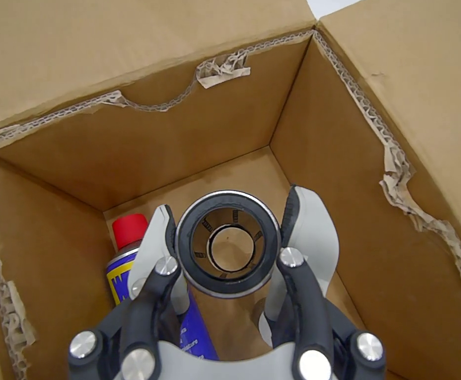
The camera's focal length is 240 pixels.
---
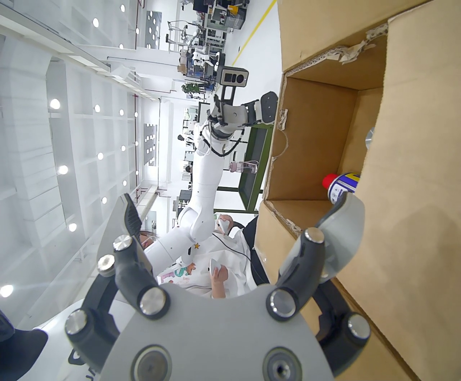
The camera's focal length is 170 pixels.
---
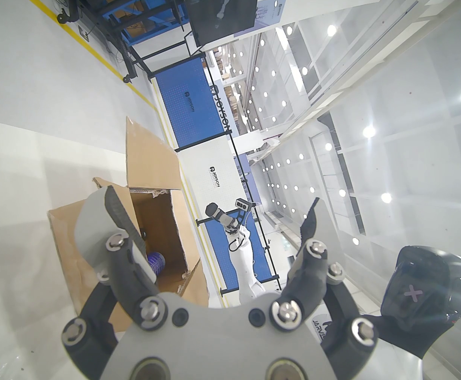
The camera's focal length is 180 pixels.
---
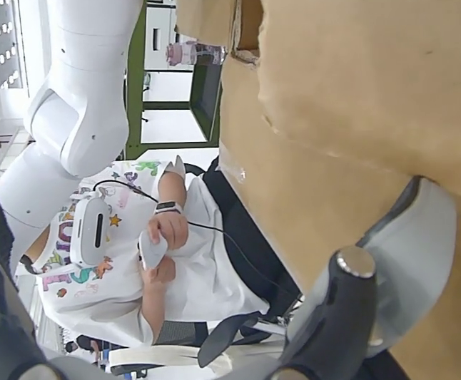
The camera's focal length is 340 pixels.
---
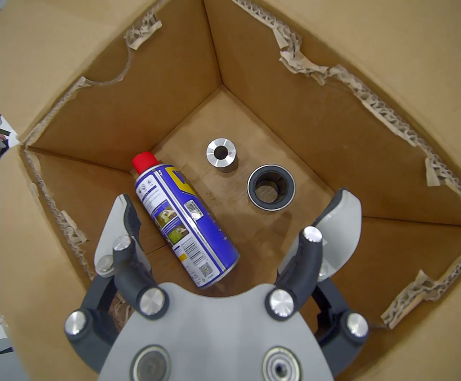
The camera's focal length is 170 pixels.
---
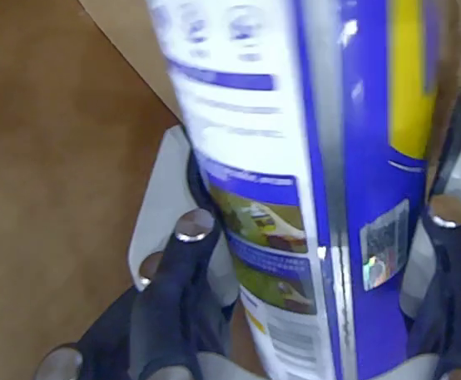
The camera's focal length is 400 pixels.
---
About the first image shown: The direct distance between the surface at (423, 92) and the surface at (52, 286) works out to 25.6 cm.
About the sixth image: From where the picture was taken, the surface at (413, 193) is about 8.7 cm away.
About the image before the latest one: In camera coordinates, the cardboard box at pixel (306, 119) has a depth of 17.1 cm.
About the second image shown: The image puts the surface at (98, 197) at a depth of 551.5 cm.
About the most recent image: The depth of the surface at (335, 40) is 6.1 cm.
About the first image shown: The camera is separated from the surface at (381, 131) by 14.3 cm.
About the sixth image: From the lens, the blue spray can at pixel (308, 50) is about 6.3 cm away.
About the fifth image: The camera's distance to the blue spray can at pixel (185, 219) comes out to 20.2 cm.
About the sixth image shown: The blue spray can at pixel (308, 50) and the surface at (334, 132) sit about 1.6 cm from each other.
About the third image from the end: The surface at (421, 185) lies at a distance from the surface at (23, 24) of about 780.3 cm.
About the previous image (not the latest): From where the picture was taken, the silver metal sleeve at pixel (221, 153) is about 23.0 cm away.
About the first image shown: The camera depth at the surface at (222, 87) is 17.4 cm.
